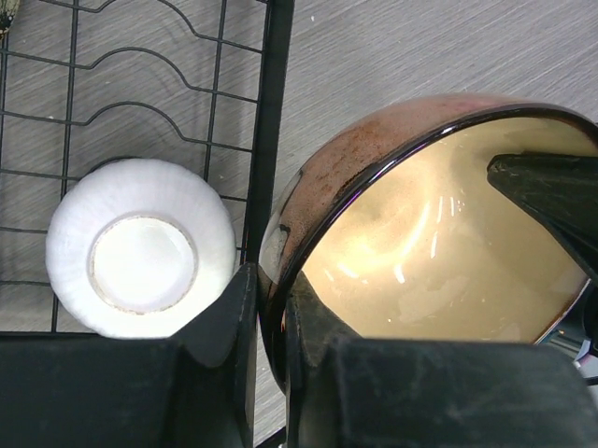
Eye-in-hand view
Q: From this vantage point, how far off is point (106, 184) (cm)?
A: approximately 21.6 centimeters
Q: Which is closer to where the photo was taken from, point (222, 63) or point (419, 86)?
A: point (222, 63)
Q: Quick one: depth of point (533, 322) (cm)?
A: approximately 17.1 centimeters
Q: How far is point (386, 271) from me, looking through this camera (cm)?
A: approximately 18.3 centimeters
